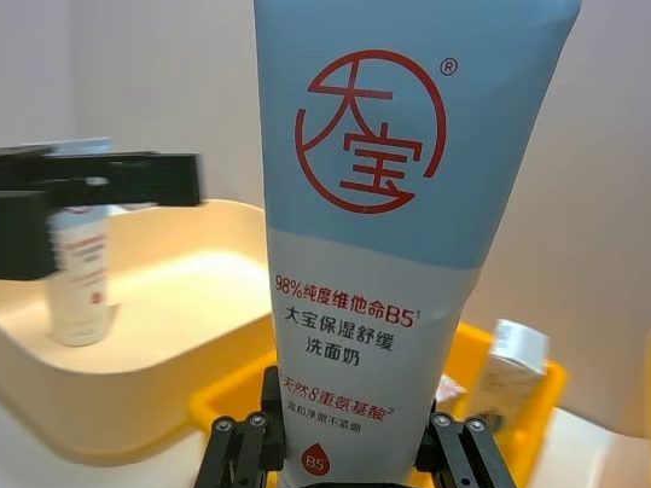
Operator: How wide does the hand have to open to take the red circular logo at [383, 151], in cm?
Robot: ~3.6 centimeters
